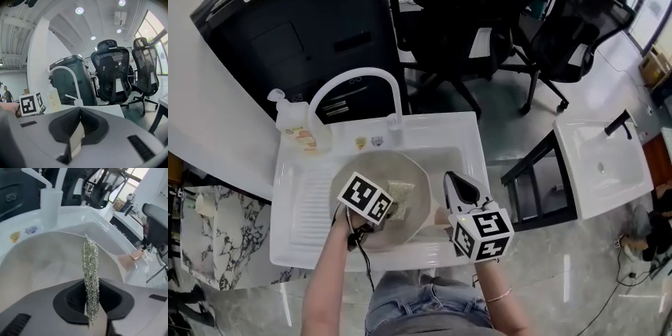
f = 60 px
Q: Using depth, how far is the scrubber at (x=91, y=269) from the point at (x=86, y=281)? Answer in m.
A: 0.020
Q: Compute the depth of the scrubber at (x=91, y=269) in camera coordinates. Answer in m.
A: 0.077
Q: Of the two, the point at (x=117, y=246) and the point at (x=86, y=281), which is closest to the camera?
A: point at (x=86, y=281)
Q: What's the z-distance of the point at (x=124, y=198) from the camera? Answer in m.
A: 2.665
